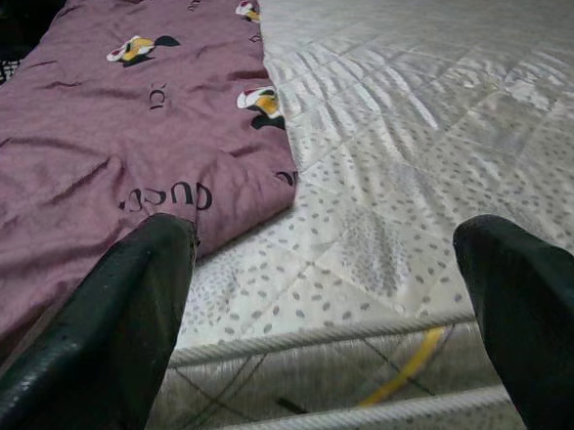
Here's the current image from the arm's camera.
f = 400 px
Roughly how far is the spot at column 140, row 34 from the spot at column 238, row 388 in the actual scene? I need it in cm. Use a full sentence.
Measured in 3D, the distance from the spot at column 140, row 34 to the spot at column 238, row 388 is 73.7cm.
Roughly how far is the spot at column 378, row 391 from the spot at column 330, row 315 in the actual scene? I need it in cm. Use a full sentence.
Measured in 3D, the distance from the spot at column 378, row 391 to the spot at column 330, row 315 is 6.9cm.
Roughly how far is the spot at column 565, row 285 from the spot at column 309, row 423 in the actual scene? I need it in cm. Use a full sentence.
Measured in 3D, the distance from the spot at column 565, row 285 to the spot at column 309, row 423 is 29.5cm.
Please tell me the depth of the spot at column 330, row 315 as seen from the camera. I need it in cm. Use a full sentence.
Looking through the camera, the spot at column 330, row 315 is about 31.9cm away.
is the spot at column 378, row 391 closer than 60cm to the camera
yes
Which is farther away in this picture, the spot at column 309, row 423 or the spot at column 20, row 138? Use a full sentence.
In terms of distance to the camera, between the spot at column 309, row 423 and the spot at column 20, row 138 the larger belongs to the spot at column 20, row 138.
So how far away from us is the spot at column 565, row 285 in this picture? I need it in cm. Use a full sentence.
The range from the camera to the spot at column 565, row 285 is 6.5cm.
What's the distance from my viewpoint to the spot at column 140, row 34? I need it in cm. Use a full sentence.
The estimated depth of the spot at column 140, row 34 from the camera is 78.8cm.
